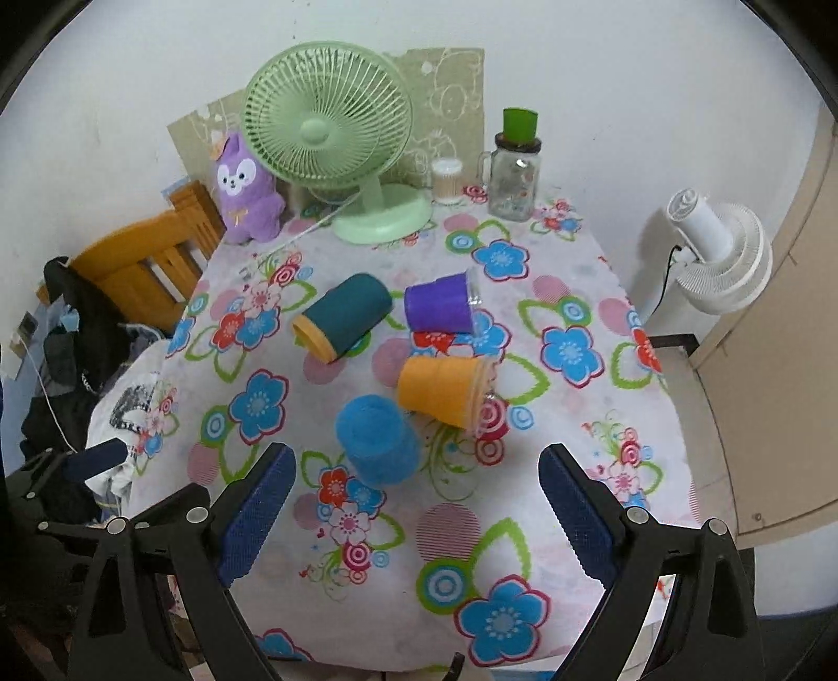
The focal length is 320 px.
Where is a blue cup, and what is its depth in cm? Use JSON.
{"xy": [375, 440], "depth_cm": 23.6}
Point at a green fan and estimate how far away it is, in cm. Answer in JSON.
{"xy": [328, 118], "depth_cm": 27.4}
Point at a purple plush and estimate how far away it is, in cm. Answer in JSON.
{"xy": [244, 191], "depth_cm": 44.9}
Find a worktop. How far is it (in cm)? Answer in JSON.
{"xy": [576, 294], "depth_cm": 39.4}
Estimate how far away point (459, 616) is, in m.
0.216
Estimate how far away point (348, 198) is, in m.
0.540
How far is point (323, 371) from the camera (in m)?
0.368
